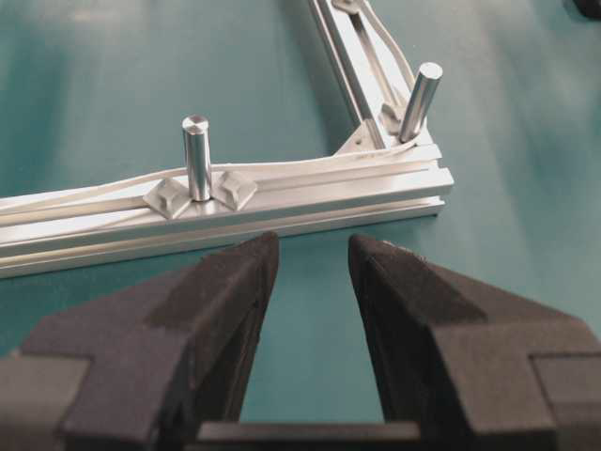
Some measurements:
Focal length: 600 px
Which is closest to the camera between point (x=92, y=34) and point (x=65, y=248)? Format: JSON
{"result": "point (x=65, y=248)"}
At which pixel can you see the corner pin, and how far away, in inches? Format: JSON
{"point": [423, 99], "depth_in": 12.4}
